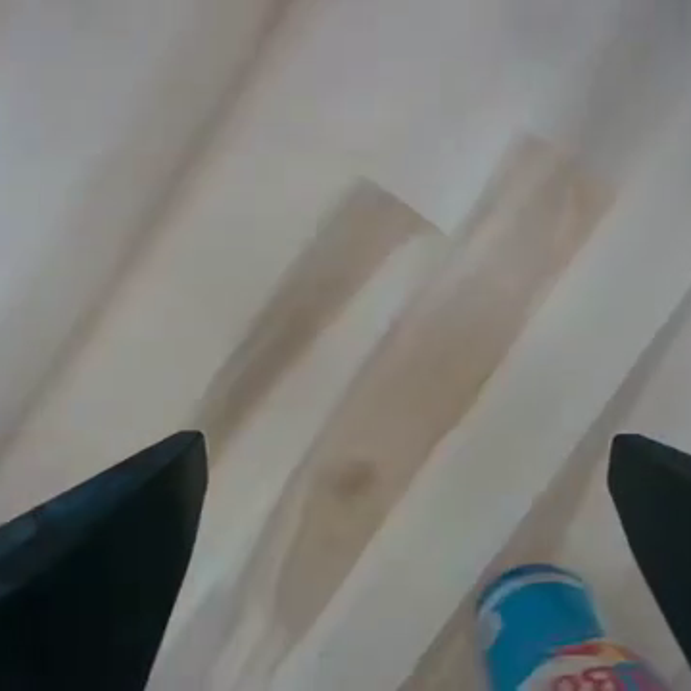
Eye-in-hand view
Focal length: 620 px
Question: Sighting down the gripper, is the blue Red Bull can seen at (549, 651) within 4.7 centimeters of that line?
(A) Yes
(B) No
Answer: B

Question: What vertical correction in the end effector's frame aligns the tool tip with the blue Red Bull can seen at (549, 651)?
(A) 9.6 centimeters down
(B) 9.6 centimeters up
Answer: A

